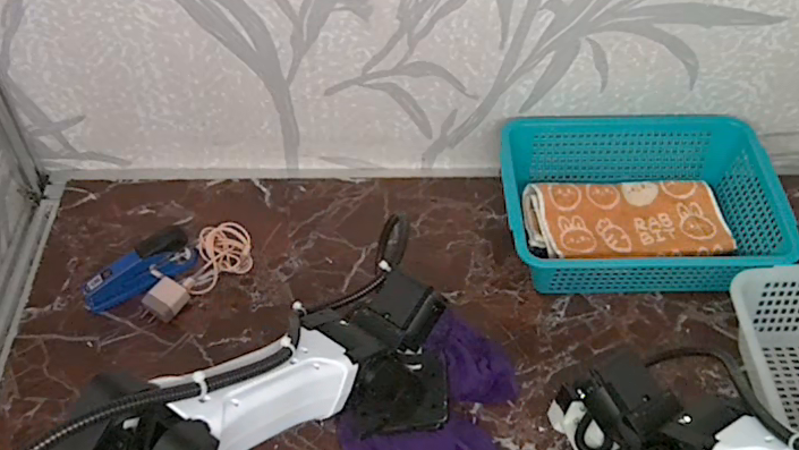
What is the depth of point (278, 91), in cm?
117.6
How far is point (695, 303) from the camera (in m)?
1.101
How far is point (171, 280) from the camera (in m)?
1.095
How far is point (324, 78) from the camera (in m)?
1.165
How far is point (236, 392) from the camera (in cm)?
56.3
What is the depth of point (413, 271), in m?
1.144
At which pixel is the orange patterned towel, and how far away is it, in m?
(569, 219), 1.140 m
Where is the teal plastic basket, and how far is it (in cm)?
(724, 152), 119.5 cm
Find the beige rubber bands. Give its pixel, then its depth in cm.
(224, 247), 114.7 cm
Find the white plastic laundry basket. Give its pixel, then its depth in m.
(792, 341), 1.064 m
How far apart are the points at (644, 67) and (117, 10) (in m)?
0.710
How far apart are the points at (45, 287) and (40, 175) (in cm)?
22.8
